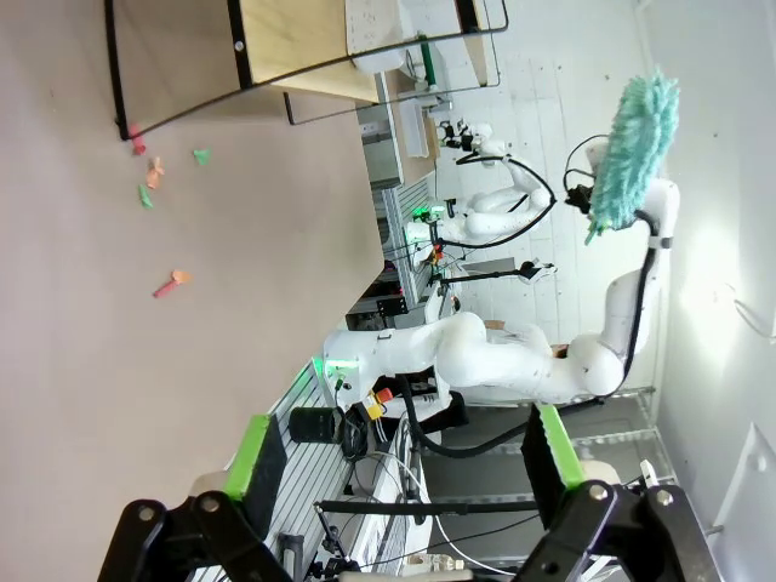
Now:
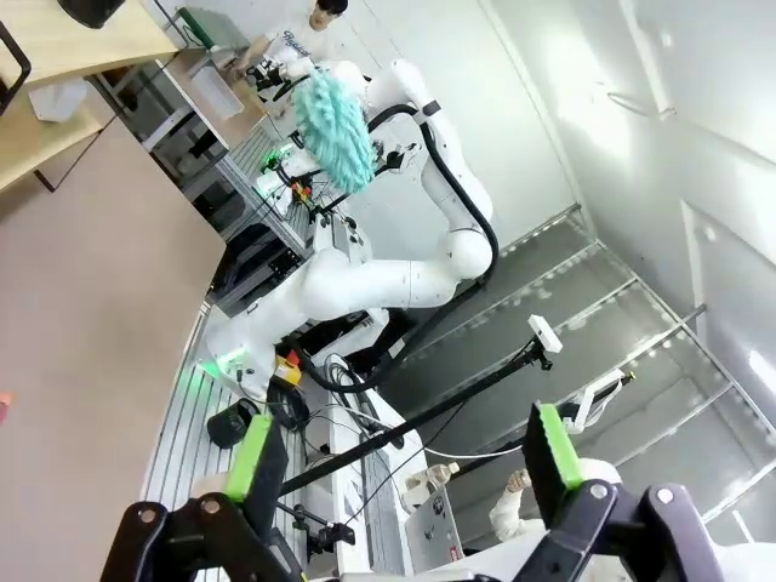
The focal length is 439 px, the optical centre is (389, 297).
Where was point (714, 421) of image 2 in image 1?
hidden
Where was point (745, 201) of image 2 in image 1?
out of view
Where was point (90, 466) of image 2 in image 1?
[177, 405]
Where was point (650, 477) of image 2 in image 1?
out of view
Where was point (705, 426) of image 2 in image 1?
hidden
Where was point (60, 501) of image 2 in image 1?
[136, 431]
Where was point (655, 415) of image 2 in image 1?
hidden
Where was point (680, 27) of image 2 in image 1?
out of view
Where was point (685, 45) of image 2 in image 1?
out of view
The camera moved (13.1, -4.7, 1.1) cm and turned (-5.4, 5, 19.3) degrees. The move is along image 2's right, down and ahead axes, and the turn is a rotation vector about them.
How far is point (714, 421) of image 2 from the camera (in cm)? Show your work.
Match in image 1: hidden, so can't triangulate
Depth by eye: about 216.4 cm
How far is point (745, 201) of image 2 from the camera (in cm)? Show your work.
Match in image 1: out of view, so can't triangulate
Depth by eye: about 152.0 cm
